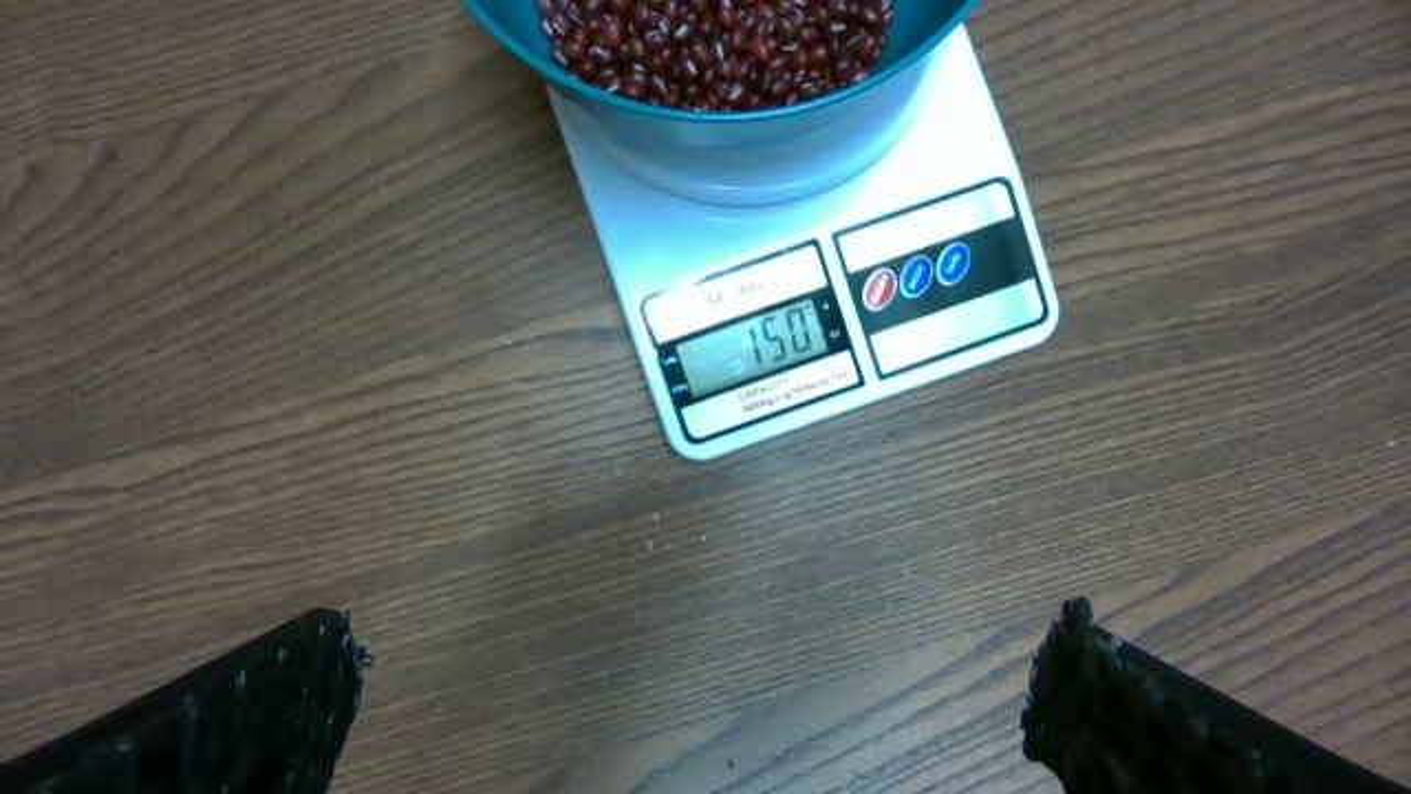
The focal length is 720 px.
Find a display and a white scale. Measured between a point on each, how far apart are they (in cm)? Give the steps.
Display: pixel (772, 340), depth ≈ 25.9 cm
White scale: pixel (825, 298), depth ≈ 25.9 cm
Gap across the image ≈ 2.4 cm
Depth gap = 25.9 − 25.9 = 0.0 cm
Total distance = √(gap across the image² + depth gap²) = √(2.4² + 0.0²) = 2.4 cm
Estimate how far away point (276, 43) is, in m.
0.283
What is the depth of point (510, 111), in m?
0.282
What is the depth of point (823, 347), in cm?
26.0
